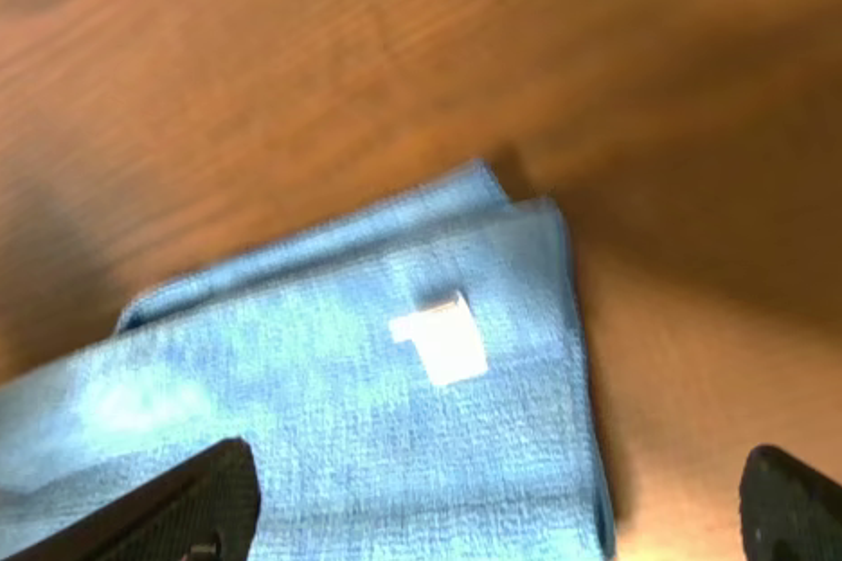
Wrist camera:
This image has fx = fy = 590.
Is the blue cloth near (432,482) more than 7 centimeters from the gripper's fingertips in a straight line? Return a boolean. true
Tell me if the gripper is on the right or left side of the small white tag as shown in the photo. right
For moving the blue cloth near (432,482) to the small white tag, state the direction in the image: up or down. up
